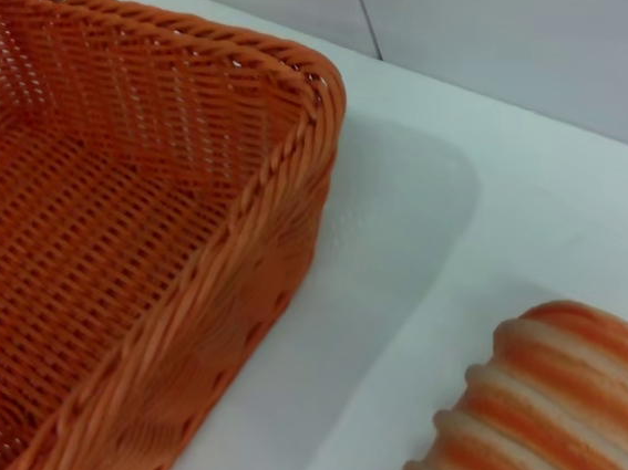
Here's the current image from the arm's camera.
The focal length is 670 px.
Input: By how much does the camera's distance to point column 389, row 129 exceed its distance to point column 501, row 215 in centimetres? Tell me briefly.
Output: By about 4.5 centimeters.
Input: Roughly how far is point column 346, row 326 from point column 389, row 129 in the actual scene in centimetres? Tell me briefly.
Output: roughly 10.4 centimeters
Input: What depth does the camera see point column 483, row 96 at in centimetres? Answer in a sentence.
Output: I'd estimate 31.4 centimeters.
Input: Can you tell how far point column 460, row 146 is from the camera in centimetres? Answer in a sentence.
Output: The depth is 30.2 centimeters.
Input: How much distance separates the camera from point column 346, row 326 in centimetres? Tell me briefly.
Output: Maybe 27.0 centimeters.
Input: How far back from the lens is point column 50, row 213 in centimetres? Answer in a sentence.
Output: That's 34.6 centimeters.
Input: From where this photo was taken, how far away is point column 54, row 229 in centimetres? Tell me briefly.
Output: Approximately 34.1 centimeters.
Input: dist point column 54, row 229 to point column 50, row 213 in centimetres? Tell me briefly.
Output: Somewhere around 1.1 centimeters.
